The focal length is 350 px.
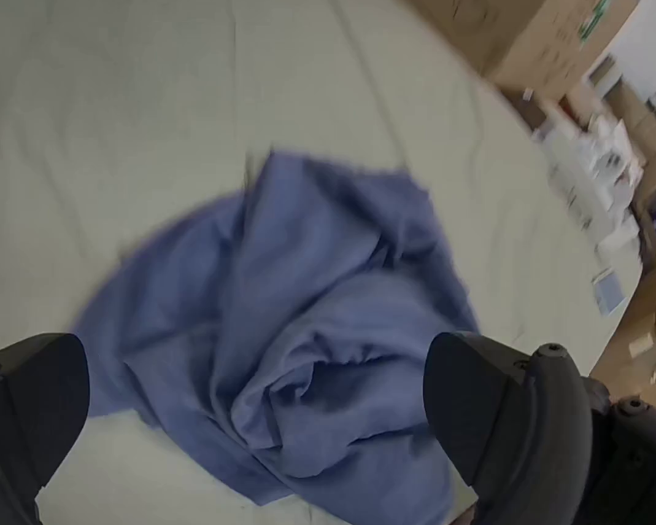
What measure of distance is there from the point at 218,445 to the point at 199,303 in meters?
0.107

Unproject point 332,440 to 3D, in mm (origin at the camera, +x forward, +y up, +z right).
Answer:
(227, -123, 8)

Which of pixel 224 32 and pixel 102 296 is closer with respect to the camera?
pixel 102 296

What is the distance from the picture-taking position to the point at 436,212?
419mm

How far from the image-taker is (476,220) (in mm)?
451

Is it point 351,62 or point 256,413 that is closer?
point 256,413

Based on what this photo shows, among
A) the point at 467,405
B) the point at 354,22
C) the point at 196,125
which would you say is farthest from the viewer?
the point at 354,22

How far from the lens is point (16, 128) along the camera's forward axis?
220 mm

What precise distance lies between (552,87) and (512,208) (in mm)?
678

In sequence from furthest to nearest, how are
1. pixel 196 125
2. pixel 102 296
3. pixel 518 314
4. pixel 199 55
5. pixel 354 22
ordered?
pixel 354 22
pixel 518 314
pixel 199 55
pixel 196 125
pixel 102 296

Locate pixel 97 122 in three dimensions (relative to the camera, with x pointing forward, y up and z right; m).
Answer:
(0.264, 0.128, -0.220)

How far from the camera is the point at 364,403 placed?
23.4 centimetres

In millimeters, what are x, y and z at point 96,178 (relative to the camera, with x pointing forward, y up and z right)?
(248, 65, -198)

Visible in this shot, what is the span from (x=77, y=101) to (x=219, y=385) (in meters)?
0.303

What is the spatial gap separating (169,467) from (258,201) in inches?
8.92

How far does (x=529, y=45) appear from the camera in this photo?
63.1 cm

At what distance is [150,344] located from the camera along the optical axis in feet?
0.736

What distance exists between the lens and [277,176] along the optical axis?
314 millimetres

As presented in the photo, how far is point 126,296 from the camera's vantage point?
0.226m

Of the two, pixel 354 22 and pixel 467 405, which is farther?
pixel 354 22

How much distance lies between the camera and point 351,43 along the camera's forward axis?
51.3cm

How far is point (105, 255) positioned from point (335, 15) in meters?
0.586

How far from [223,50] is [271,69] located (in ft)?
0.231
